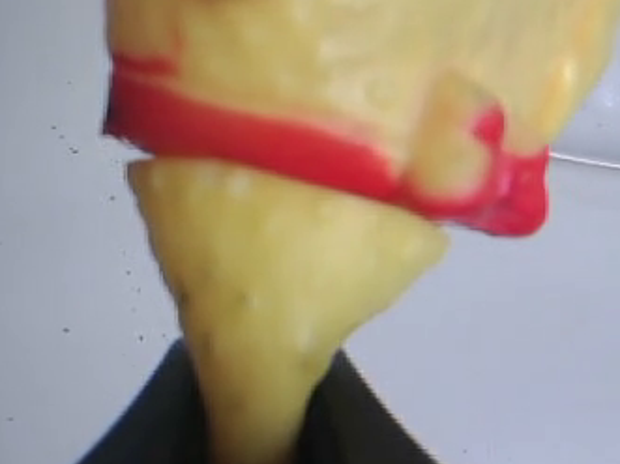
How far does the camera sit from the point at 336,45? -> 9.4 cm, roughly.
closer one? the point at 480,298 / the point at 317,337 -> The point at 317,337 is nearer.
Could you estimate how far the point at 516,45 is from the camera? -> Maybe 10.5 cm.
